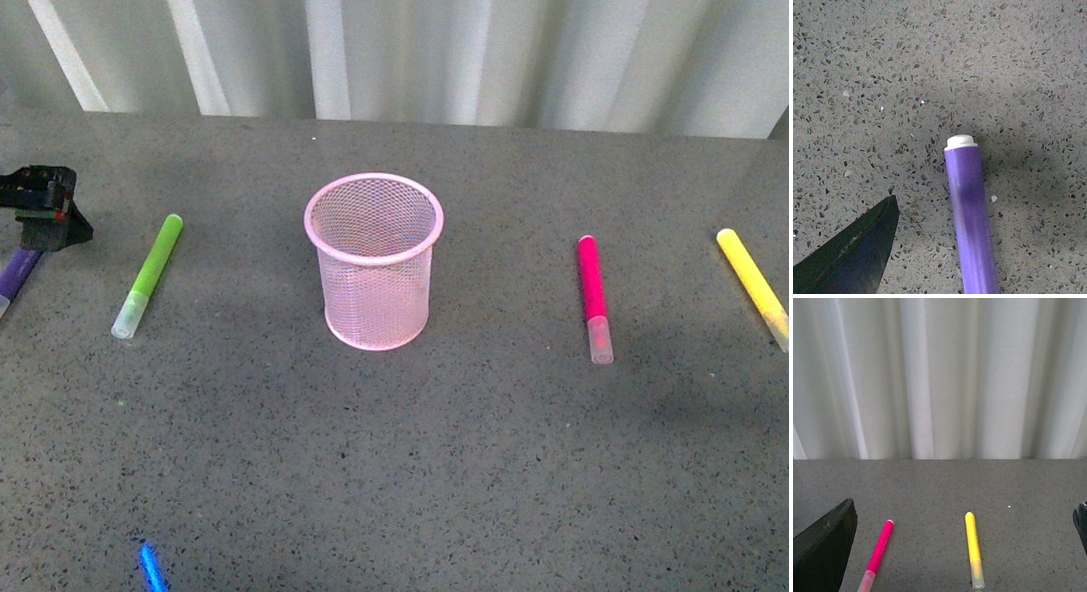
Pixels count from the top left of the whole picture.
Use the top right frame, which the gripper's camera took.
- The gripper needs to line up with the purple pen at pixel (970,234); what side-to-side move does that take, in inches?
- left: 0.5 in
